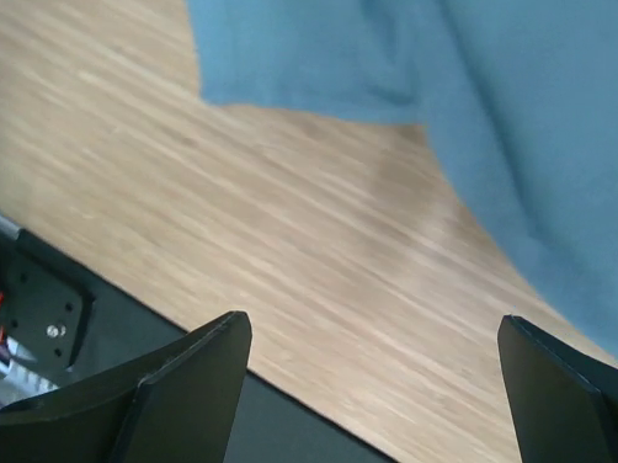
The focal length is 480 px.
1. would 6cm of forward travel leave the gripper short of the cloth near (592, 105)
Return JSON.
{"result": true}
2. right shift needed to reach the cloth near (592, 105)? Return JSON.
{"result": true}
